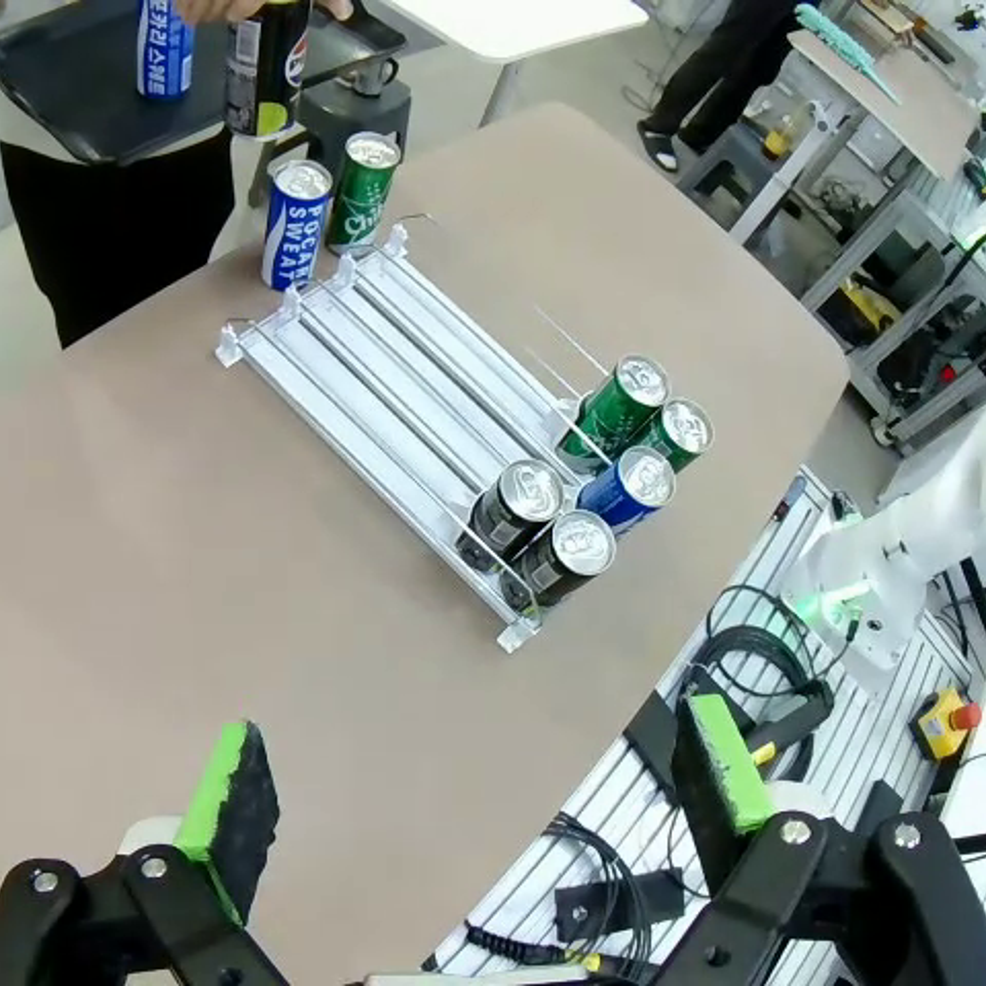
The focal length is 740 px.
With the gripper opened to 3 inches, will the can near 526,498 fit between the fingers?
yes
